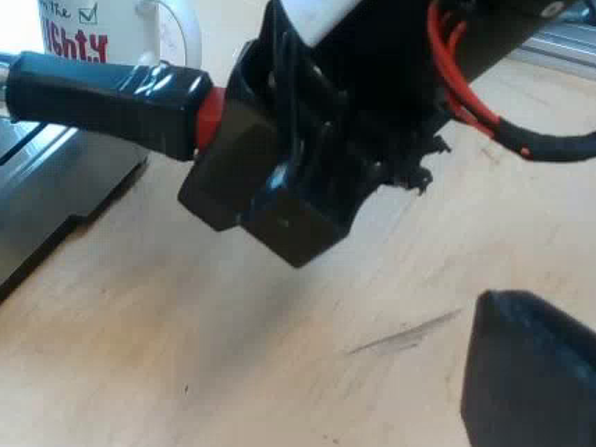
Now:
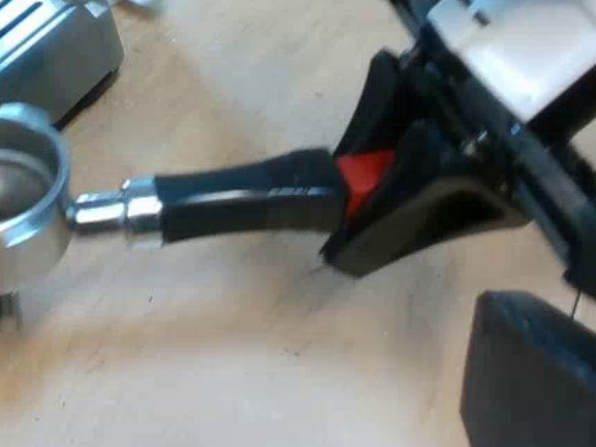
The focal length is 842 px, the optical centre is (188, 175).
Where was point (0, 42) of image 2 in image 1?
[33, 141]
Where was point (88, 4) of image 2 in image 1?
hidden
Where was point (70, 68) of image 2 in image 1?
[101, 162]
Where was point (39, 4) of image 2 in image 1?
hidden
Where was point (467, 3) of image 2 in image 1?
moved
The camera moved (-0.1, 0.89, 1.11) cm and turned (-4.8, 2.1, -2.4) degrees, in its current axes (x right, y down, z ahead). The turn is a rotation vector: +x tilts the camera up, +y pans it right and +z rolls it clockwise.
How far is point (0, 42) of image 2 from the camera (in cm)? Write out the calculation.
Match in image 1: (33, 141)
Lens distortion: small
Without the rotation = (33, 141) rotated by (4.8, -2.1, 2.4) degrees = (3, 62)
Disparity in y = 62 − 42 = 20 px
Pixels from centre = 62 − 175 = -113 px
Depth = (focal length × move down − pixels from centre × move ahead) / disparity = (842 × 0.89 − (-113) × 1.11) / 20 = (749.38 − (-125.43)) / 20 = 874.81 / 20 = 43.7 cm
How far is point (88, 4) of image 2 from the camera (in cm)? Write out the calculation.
Match in image 1: hidden, so can't triangulate
Depth by eye ≈ 47.0 cm
